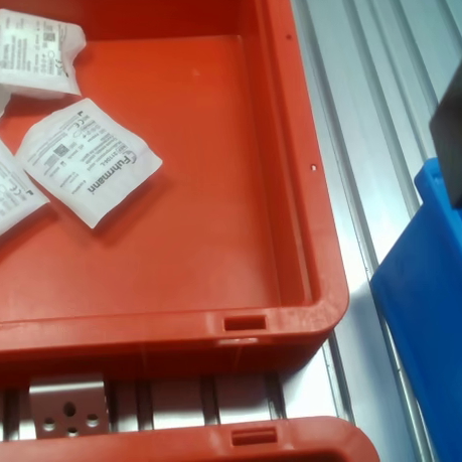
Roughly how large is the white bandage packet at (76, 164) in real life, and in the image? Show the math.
Physical size ≈ 6.8 cm
Endpoints: (50, 191), (118, 124)
Size in the image = √((118 - 50)² + (191 - 124)²) = 95 px
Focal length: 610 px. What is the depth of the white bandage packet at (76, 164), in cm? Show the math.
Depth = focal length × physical size / size in the image = 610 × 6.8 / 95 = 43.7 cm
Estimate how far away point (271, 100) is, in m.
0.40
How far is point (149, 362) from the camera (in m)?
0.34
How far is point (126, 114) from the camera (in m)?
0.47
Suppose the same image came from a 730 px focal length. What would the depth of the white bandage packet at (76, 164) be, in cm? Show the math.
Depth = focal length × physical size / size in the image = 730 × 6.8 / 95 = 52.3 cm
